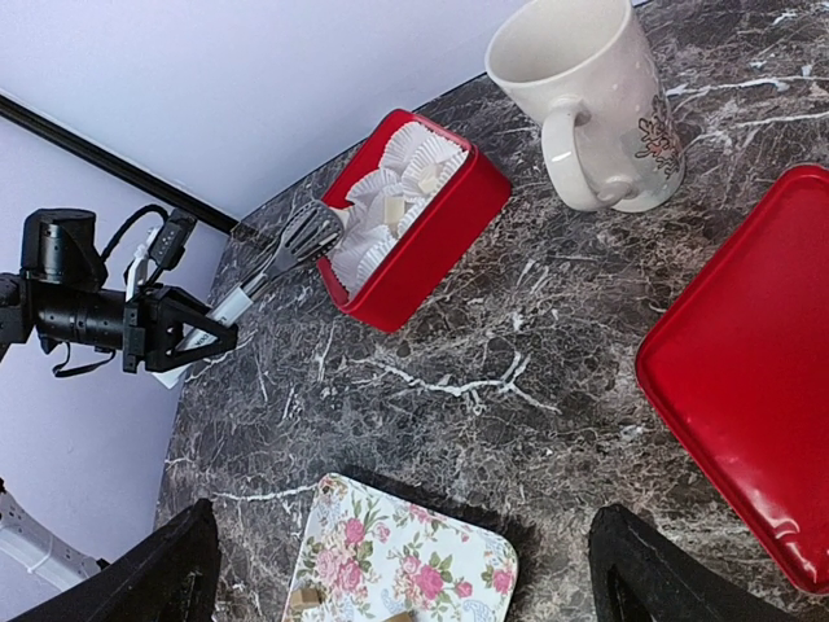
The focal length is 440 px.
Cutting the photo along a vertical line between the mug and the red lid, which half, right or left, would the red lid end up in?
right
Counting items across the picture from one side, which side, left or right, should you count from for the mug to be counted before the red lid?
left
If the image were displayed upside down on a monitor, which of the mug or the red lid would a viewer see further up the screen?
the red lid
With y measured upward from the image's bottom edge, which of the mug or the red lid comes first when sorting by y descending?
the mug
